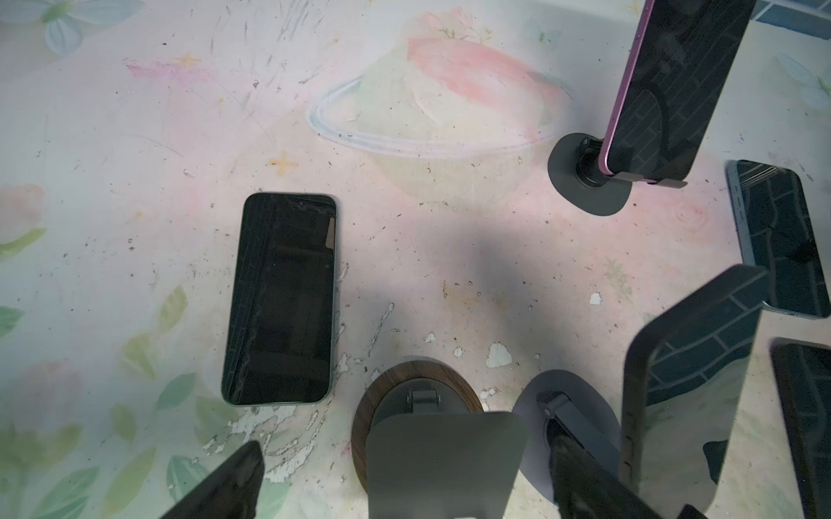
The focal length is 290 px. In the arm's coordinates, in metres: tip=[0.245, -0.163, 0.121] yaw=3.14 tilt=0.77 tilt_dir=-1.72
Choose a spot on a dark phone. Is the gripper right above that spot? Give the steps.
Dark phone: pixel (689, 381)
Where the gripper would land: (378, 414)
Gap right in the picture ≈ 0.108 m
Gap up in the picture ≈ 0.020 m
Picture right, in the arm's axes = (cos(yaw), sin(yaw)) = (cos(3.14), sin(3.14)) = (-1.000, 0.002)
Picture up, in the arm's axes = (-sin(yaw), cos(yaw)) = (-0.002, -1.000)
Move = gap right * picture right + gap up * picture up = 0.108 * (-1.000, 0.002) + 0.020 * (-0.002, -1.000) = (-0.108, -0.020) m
Goal = tip + move = (0.245, -0.163) + (-0.108, -0.020) = (0.137, -0.183) m
Distance to move = sqrt((-0.108)^2 + (-0.020)^2) = 0.110 m
Lined up (within 0.02 m)? 0.110 >= 0.02, so no
